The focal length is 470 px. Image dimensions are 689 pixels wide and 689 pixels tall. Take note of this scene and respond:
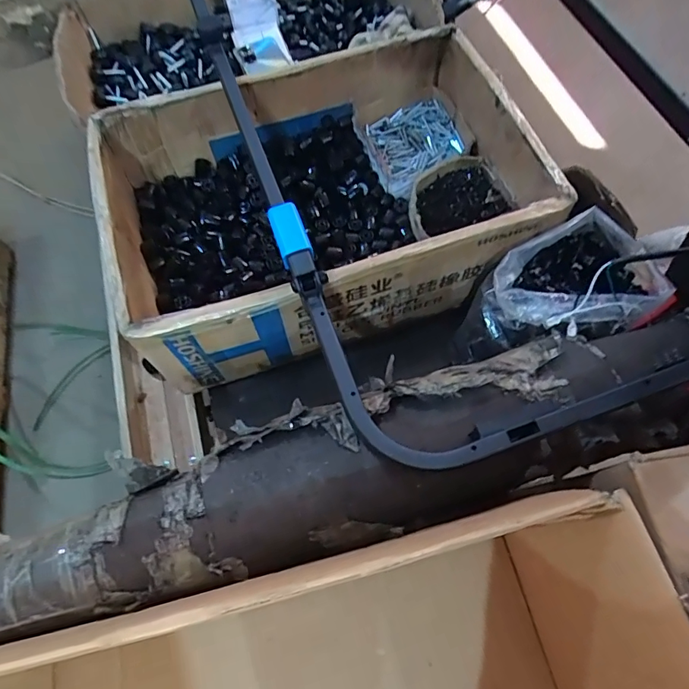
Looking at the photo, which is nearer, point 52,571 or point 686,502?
point 686,502

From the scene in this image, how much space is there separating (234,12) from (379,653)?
944mm

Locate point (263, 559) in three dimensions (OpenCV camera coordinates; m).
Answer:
(-0.067, 0.178, 0.393)

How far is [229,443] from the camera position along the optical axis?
43.7cm

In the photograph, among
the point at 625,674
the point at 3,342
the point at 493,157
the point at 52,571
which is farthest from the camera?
the point at 3,342

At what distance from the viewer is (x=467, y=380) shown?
0.424m

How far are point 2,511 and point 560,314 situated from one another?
140.3cm

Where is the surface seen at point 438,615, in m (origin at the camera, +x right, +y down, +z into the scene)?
(0.101, 0.293, 0.514)

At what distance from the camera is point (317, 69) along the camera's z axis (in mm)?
633

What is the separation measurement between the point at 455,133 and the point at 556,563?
1.928 feet

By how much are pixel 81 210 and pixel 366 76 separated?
147.0 cm

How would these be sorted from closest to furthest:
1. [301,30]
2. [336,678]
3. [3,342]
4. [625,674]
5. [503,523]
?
[503,523] < [625,674] < [336,678] < [301,30] < [3,342]

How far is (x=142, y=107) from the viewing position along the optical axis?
61.3cm

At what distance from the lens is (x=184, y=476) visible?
436mm

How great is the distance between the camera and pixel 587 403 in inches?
15.29

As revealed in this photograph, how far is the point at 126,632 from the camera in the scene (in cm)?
28.8

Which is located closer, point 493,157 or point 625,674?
point 625,674

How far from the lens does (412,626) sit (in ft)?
1.678

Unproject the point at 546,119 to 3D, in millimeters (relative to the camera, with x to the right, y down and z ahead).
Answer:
(617, -686, 1450)

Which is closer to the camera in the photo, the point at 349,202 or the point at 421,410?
the point at 421,410

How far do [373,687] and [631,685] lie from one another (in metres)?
0.260

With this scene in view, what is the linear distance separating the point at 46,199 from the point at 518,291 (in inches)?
75.79

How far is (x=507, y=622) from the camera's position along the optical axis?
508 millimetres
